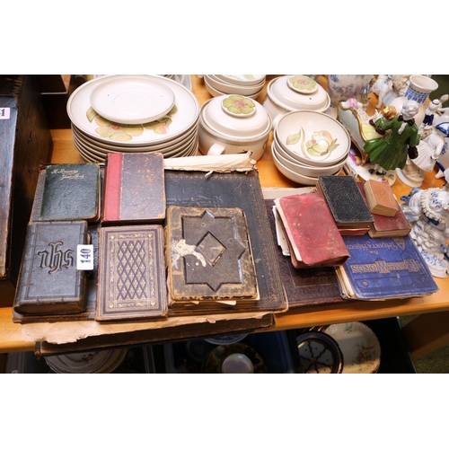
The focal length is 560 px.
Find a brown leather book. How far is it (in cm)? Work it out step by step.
Pixel: (208, 255)
Edge pixels: (185, 206), (229, 299)
Span in the image = sqrt((229 - 185)^2 + (299 - 206)^2) = 103 px
Physical span ≈ 16.7 cm
Distance from the camera = focal length * physical span / span in the image = 560 * 16.7 / 103 = 90.8 cm
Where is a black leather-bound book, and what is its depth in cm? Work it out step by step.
Pixel: (51, 269)
Edge pixels: (44, 313), (60, 222)
Span in the image = sqrt((60 - 44)^2 + (313 - 222)^2) = 92 px
Physical span ≈ 14.3 cm
Distance from the camera = focal length * physical span / span in the image = 560 * 14.3 / 92 = 87.0 cm
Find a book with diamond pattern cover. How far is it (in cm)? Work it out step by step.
Pixel: (131, 273)
Edge pixels: (129, 320), (133, 225)
Span in the image = sqrt((133 - 129)^2 + (320 - 225)^2) = 95 px
Physical span ≈ 15.0 cm
Distance from the camera = focal length * physical span / span in the image = 560 * 15.0 / 95 = 88.4 cm
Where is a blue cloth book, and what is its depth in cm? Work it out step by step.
Pixel: (383, 269)
Edge pixels: (336, 267), (431, 274)
Span in the image = sqrt((431 - 336)^2 + (274 - 267)^2) = 95 px
Physical span ≈ 17.3 cm
Distance from the camera = focal length * physical span / span in the image = 560 * 17.3 / 95 = 102.0 cm
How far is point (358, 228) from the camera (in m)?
1.034
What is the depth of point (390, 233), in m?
1.059
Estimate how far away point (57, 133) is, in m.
1.224
